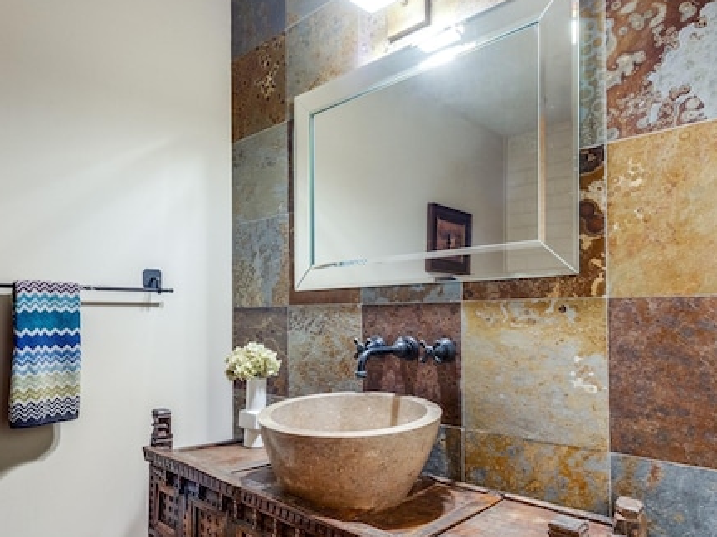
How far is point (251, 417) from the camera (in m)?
1.553
